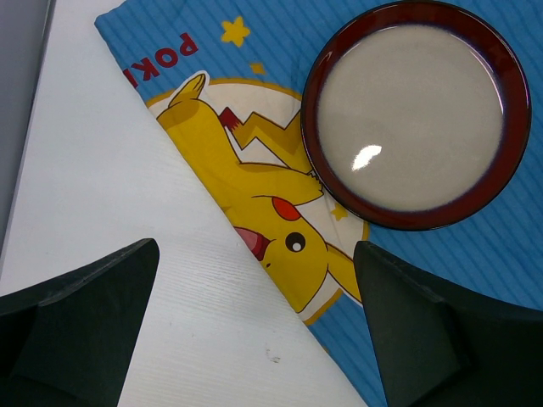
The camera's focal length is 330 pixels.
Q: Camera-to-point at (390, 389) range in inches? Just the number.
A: 4.2
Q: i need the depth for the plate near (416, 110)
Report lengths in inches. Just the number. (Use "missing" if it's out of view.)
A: 12.0
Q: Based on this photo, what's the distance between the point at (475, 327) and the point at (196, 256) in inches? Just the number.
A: 11.1
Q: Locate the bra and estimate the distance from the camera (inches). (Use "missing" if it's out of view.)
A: missing
